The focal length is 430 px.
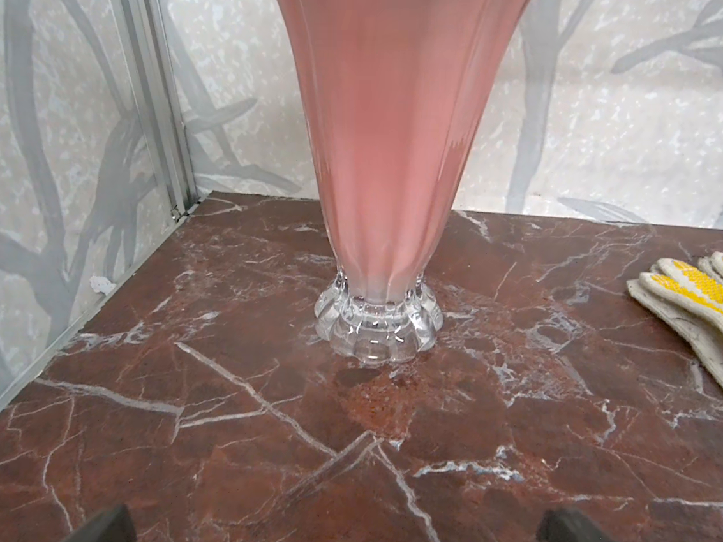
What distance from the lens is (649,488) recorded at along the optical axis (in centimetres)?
22.2

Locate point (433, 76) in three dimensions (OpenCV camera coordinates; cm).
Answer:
(2.9, -7.6, 18.5)

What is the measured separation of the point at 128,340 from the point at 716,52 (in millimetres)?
532

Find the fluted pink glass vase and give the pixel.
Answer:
(388, 106)

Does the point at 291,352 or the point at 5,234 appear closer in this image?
the point at 291,352

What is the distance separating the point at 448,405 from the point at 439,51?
7.01 inches

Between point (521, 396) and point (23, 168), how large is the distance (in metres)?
0.395

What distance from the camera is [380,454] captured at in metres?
0.231

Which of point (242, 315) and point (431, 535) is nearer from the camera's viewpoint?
point (431, 535)

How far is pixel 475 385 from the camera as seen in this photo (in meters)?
0.272

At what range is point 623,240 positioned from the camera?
1.363 feet

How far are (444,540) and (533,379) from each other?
0.119 m

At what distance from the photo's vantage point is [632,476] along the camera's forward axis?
0.744 ft

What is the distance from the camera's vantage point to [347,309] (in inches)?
11.27

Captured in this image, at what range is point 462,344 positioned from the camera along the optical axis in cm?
30.1

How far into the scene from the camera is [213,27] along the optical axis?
431mm

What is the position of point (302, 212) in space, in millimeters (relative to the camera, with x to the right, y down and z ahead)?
(-63, -56, 450)

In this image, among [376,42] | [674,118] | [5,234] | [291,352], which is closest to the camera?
[376,42]
